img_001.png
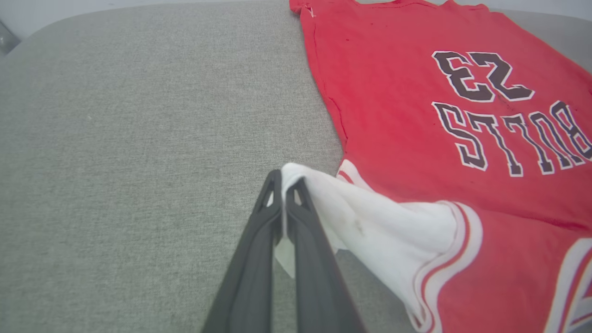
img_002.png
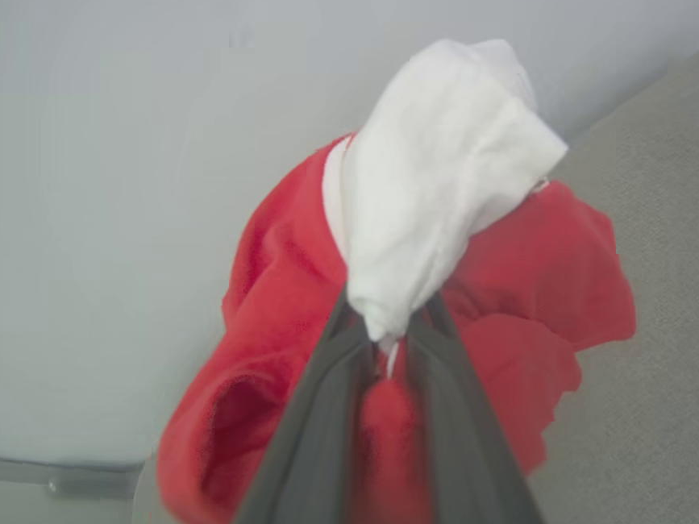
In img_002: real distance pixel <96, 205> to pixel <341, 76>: 29.2 centimeters.
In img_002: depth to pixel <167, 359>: 63.8 centimeters.
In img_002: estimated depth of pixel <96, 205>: 44.0 centimeters.
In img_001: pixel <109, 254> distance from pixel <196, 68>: 17.7 centimeters.
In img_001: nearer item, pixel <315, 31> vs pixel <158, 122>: Pixel <158, 122>.
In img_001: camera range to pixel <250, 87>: 21.4 centimeters.
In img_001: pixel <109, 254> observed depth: 13.7 centimeters.
